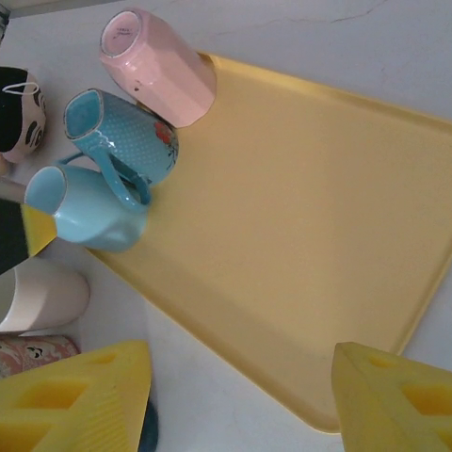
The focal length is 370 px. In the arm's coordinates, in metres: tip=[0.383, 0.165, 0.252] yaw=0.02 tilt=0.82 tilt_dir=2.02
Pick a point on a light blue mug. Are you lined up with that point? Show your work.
Light blue mug: at (130, 143)
Going straight down, the gripper lands at: (356, 335)
Gap right in the picture ≈ -0.192 m
Gap up in the picture ≈ 0.178 m
Picture right, in the arm's axes = (cos(yaw), sin(yaw)) = (cos(0.02), sin(0.02)) = (1.000, 0.020)
Picture up, in the arm's axes = (-sin(yaw), cos(yaw)) = (-0.020, 1.000)
Move = gap right · picture right + gap up · picture up = -0.192 · (1.000, 0.020) + 0.178 · (-0.020, 1.000) = (-0.196, 0.174) m
Goal = tip + move = (0.383, 0.165) + (-0.196, 0.174) = (0.187, 0.339) m
Distance to move = √((-0.196)² + 0.174²) = 0.262 m
Lined up (within 0.02 m)? 0.262 ≥ 0.02, so no
